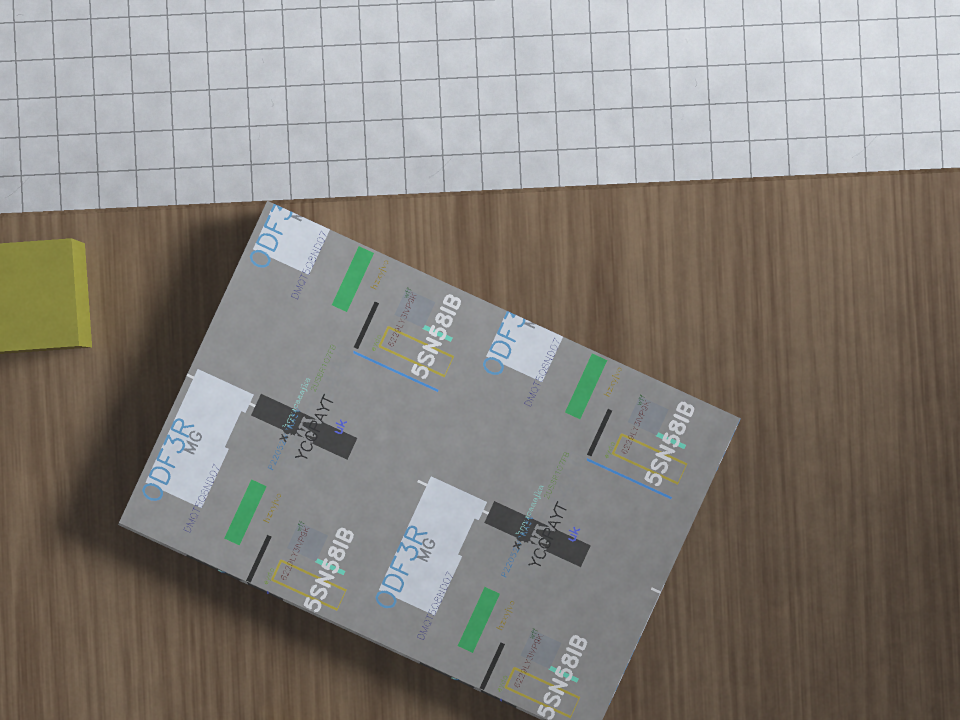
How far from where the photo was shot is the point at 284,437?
1.264 metres

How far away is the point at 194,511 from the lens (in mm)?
1263

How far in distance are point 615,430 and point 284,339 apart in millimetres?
135

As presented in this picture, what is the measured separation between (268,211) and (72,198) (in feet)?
2.261

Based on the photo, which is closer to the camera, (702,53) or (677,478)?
(677,478)

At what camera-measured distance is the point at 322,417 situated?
1.264m

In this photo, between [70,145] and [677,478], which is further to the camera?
[70,145]

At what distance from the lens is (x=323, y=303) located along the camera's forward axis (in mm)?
1264

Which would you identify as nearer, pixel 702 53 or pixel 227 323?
pixel 227 323

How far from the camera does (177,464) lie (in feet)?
4.145

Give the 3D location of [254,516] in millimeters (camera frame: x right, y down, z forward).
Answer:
(-89, 61, 1263)

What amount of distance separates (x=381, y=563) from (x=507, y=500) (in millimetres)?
55

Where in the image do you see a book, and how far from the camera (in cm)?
(428, 470), 126.3 cm

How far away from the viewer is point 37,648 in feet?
4.232

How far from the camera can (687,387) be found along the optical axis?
4.235 feet

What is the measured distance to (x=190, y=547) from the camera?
126.3 cm

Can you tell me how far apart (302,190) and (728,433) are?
712mm

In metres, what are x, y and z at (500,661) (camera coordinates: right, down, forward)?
(0.008, 0.118, 1.263)
